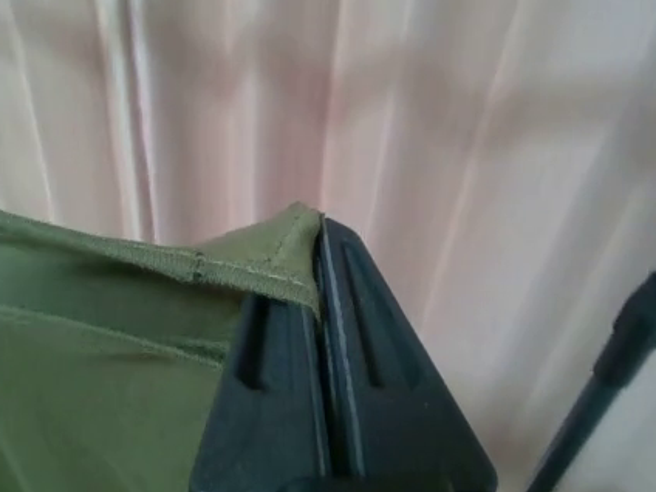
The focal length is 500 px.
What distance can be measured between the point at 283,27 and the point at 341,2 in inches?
2.64

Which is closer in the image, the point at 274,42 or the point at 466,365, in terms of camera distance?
the point at 274,42

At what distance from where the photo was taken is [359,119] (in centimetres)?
61.0

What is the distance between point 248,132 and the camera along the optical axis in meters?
0.624

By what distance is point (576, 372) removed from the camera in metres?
0.773

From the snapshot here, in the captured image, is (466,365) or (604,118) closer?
(604,118)

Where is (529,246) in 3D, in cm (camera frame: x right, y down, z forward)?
(25.5, 0.1, 66.8)

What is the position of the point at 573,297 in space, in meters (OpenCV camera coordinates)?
(0.325, 0.070, 0.704)

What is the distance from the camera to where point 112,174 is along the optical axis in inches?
27.84

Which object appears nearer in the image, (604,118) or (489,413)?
(604,118)

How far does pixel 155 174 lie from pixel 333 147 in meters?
0.256

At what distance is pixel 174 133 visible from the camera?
66.2 cm

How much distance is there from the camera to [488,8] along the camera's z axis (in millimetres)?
522

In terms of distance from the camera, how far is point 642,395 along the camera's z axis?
77.7 cm

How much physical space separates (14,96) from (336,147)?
1.463 feet

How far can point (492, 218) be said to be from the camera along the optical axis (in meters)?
0.657

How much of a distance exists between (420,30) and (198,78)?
0.870 feet

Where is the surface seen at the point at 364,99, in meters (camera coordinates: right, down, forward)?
(0.042, -0.171, 0.597)

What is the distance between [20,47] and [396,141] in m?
0.494

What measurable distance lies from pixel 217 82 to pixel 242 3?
0.098 m

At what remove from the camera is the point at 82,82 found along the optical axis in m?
0.639
